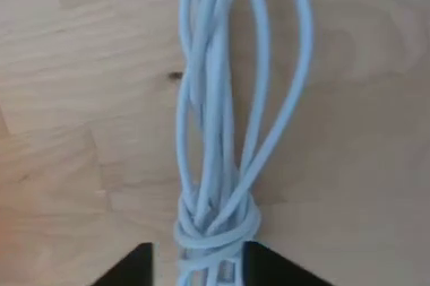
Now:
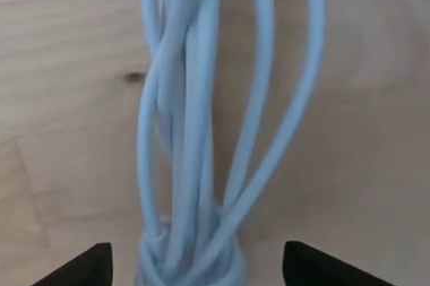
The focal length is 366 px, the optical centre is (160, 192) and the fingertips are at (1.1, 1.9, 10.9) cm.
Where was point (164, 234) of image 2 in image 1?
[195, 193]
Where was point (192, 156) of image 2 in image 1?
[212, 137]
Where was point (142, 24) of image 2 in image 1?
[179, 38]
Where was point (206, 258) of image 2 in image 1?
[227, 210]
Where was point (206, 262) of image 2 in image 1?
[227, 213]
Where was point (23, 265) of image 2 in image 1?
[91, 221]
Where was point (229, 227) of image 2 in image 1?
[244, 186]
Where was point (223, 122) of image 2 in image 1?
[241, 107]
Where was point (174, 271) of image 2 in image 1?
[203, 221]
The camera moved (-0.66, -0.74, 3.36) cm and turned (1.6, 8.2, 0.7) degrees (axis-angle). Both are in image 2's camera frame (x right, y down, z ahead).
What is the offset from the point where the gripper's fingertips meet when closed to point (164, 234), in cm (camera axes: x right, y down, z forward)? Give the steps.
Same point in image 1: (195, 193)
Lens distortion: small
Corrected for the turn = (195, 193) rotated by (-1.6, -8.2, -0.7) degrees = (143, 203)
Parallax in y = 203 - 234 = -31 px
Pixels from centre = 203 - 192 = 11 px
Depth = (focal length · move down - pixels from centre · move ahead) / parallax = (366 · (-0.74) - 11 · 3.36) / (-31) = (-270.84 - 36.96) / (-31) = -307.8 / (-31) = 9.9 cm
Right of the camera = (x - centre x) · depth / focal length = (164 - 160) · 9.9 / 366 = 0.1 cm
Down from the camera = (y - centre y) · depth / focal length = (234 - 192) · 9.9 / 366 = 1.1 cm
Offset = (right, down, depth) - fingertips = (0.1, 1.1, 9.9) - (1.1, 1.9, 10.9) = (-1.0, -0.8, -1.0) cm
If I closed now, would that point be between the fingertips? maybe
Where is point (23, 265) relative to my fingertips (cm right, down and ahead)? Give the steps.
Same point in image 1: (91, 221)
Lens distortion: small
Corrected for the turn = (91, 221) rotated by (-1.6, -8.2, -0.7) degrees = (35, 234)
Parallax in y = 234 - 265 = -31 px
Pixels from centre = 234 - 192 = 42 px
Depth = (focal length · move down - pixels from centre · move ahead) / parallax = (366 · (-0.74) - 42 · 3.36) / (-31) = (-270.84 - 141.12) / (-31) = -411.96 / (-31) = 13.3 cm
Right of the camera = (x - centre x) · depth / focal length = (23 - 160) · 13.3 / 366 = -5.0 cm
Down from the camera = (y - centre y) · depth / focal length = (265 - 192) · 13.3 / 366 = 2.7 cm
Offset = (right, down, depth) - fingertips = (-5.0, 2.7, 13.3) - (1.1, 1.9, 10.9) = (-6.1, 0.8, 2.4) cm
If I closed now, would that point be between the fingertips? no
